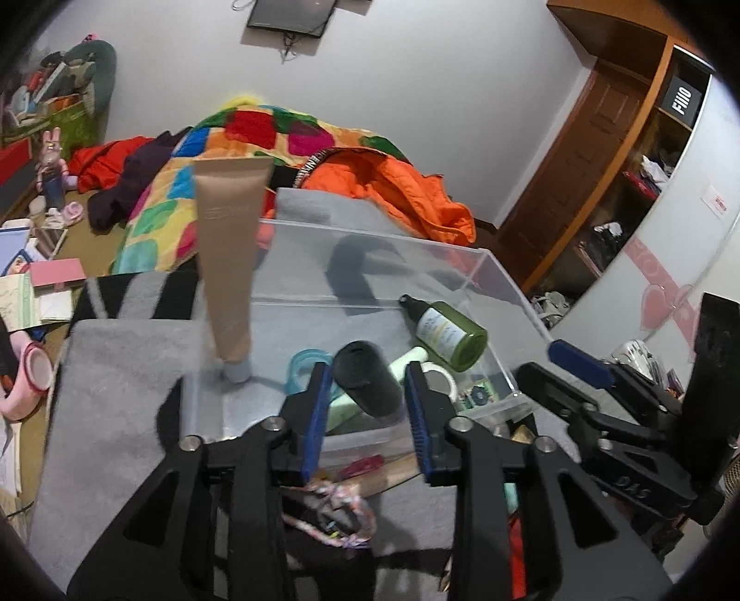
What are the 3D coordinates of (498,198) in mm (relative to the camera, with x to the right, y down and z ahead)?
(1126, -883, 2203)

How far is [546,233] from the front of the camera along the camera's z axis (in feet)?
6.068

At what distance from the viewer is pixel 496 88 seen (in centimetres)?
139.5

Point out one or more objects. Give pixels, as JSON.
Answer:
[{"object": "wooden wardrobe", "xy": [615, 153]}]

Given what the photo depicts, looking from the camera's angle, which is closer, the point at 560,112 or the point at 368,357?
the point at 368,357

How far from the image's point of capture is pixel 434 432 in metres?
0.075

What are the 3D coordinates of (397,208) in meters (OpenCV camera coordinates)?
(0.049, -0.163, 0.496)

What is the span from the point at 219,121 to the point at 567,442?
0.943 metres

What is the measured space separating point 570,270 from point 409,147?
1.277m

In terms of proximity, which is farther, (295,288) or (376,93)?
(376,93)

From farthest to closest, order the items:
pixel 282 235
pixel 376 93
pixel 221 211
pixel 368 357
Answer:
pixel 376 93 → pixel 282 235 → pixel 368 357 → pixel 221 211

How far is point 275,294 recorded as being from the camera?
24.3 centimetres

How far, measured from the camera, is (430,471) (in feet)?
0.212

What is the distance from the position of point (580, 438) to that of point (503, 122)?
87.66 inches

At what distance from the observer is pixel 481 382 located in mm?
247

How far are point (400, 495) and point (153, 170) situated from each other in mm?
878

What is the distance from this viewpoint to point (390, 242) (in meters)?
0.233

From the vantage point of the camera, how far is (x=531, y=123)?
164.4 cm
